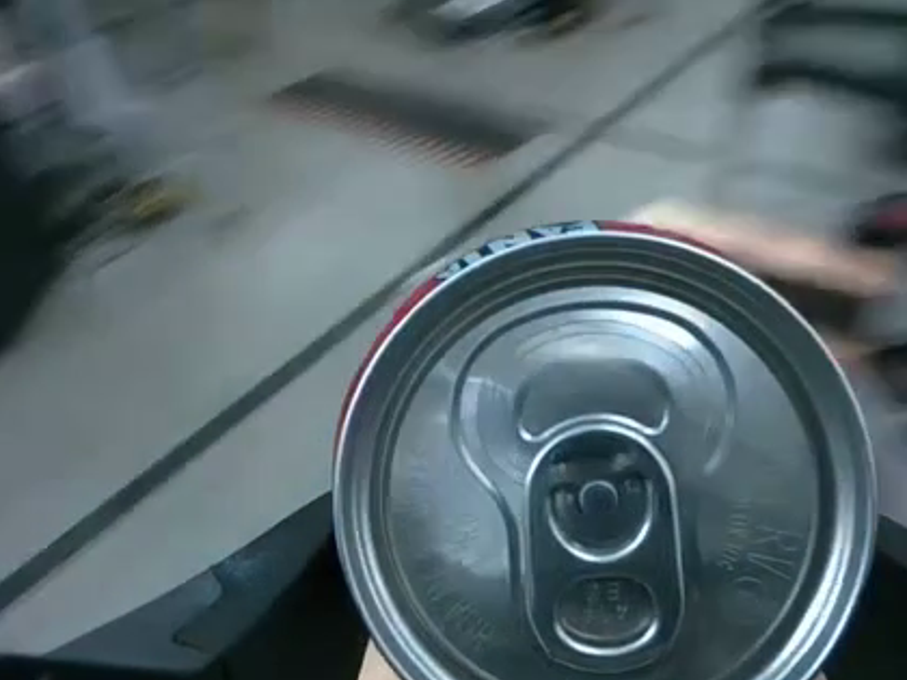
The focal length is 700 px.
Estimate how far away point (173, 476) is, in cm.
172.4
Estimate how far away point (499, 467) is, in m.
0.07
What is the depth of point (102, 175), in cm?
292.7
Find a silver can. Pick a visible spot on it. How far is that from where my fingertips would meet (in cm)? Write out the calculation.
Where the fingertips would meet: pixel (585, 513), depth: about 11.0 cm
Silver can: pixel (603, 484), depth: about 7.0 cm
Forward = object depth - fingertip depth = 7.0 - 11.0 = -4.0 cm
Right of the fingertips: about -0.2 cm
Down from the fingertips: about -1.0 cm
Distance = sqrt(forward^2 + right^2 + down^2) = sqrt((-4.0)^2 + (-0.2)^2 + (-1.0)^2) = 4.1 cm
